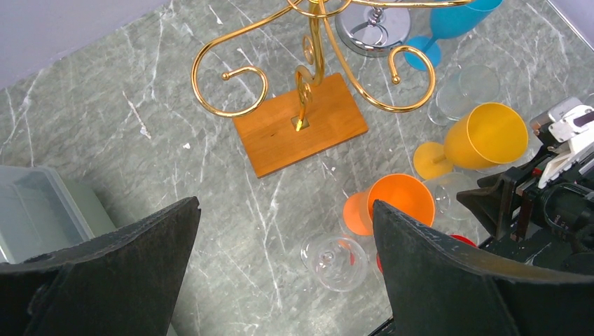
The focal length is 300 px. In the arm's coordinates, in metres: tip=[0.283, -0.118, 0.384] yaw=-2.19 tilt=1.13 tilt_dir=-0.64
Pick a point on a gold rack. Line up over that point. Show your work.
Gold rack: at (256, 129)
Going straight down, the gripper lands at: (280, 232)
Offset right in the picture ≈ -0.046 m
Offset up in the picture ≈ 0.172 m
Picture right, in the arm's axes = (cos(yaw), sin(yaw)) = (cos(-2.19), sin(-2.19)) = (-0.580, -0.814)
Picture up, in the arm's axes = (-sin(yaw), cos(yaw)) = (0.814, -0.580)
Move = offset right × picture right + offset up × picture up = -0.046 × (-0.580, -0.814) + 0.172 × (0.814, -0.580) = (0.167, -0.062) m
Target = tip + move = (0.283, -0.118) + (0.167, -0.062) = (0.450, -0.180) m
Distance to move = √(0.167² + (-0.062)²) = 0.178 m
Already lined up (within 0.02 m)? 0.178 ≥ 0.02, so no
